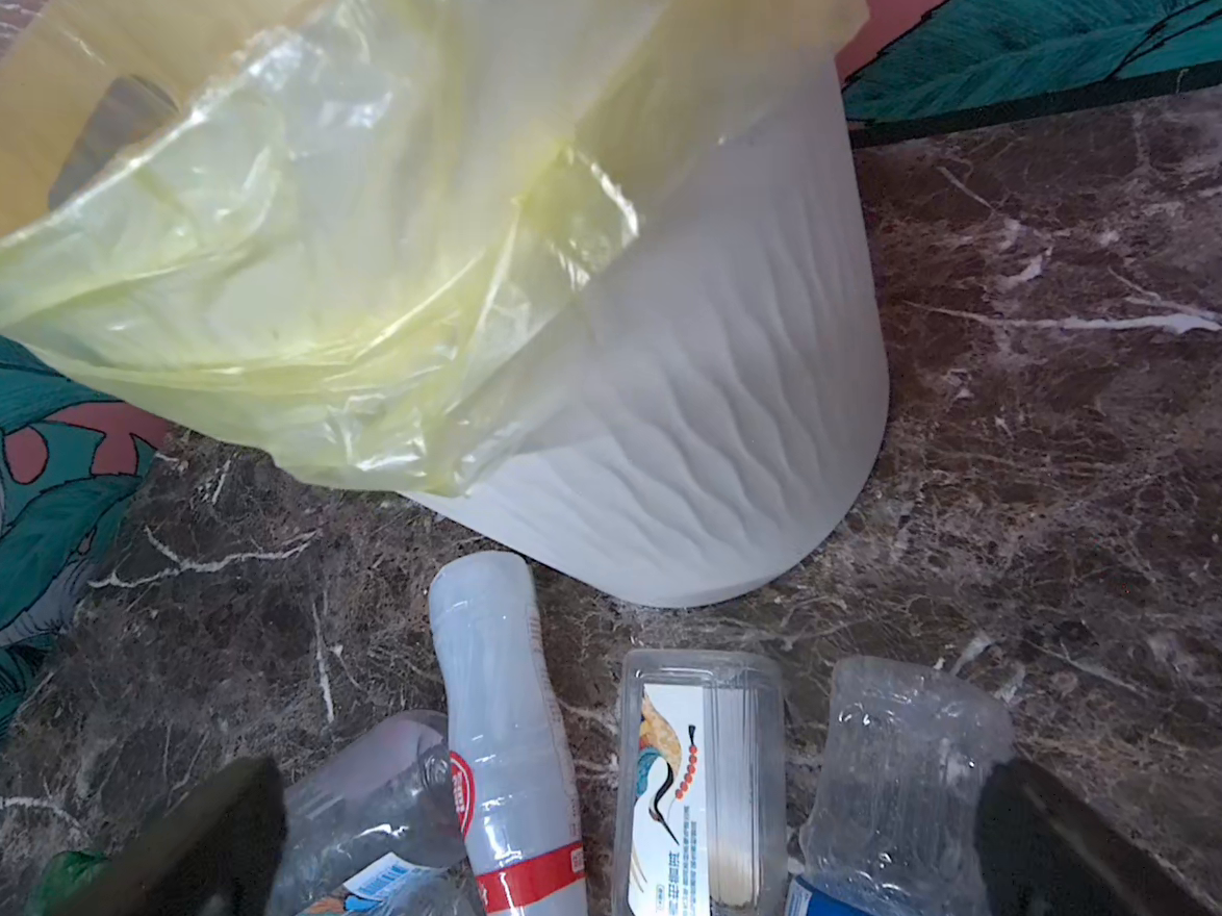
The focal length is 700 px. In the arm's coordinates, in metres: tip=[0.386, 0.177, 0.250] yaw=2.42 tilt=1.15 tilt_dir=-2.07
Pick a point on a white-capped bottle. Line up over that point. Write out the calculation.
White-capped bottle: pixel (511, 752)
Going straight down, the gripper lands at: (874, 883)
Error right in the picture: about -0.146 m
Error up in the picture: about 0.048 m
Picture right, in the arm's axes = (cos(yaw), sin(yaw)) = (cos(2.42), sin(2.42)) = (-0.751, 0.661)
Picture up, in the arm's axes = (-sin(yaw), cos(yaw)) = (-0.661, -0.751)
Move = error right * picture right + error up * picture up = -0.146 * (-0.751, 0.661) + 0.048 * (-0.661, -0.751) = (0.078, -0.133) m
New position = tip + move = (0.386, 0.177) + (0.078, -0.133) = (0.464, 0.044) m
Length of the move = sqrt(0.078^2 + (-0.133)^2) = 0.154 m
Lined up before the move (within 0.02 m)? 0.154 >= 0.02, so no
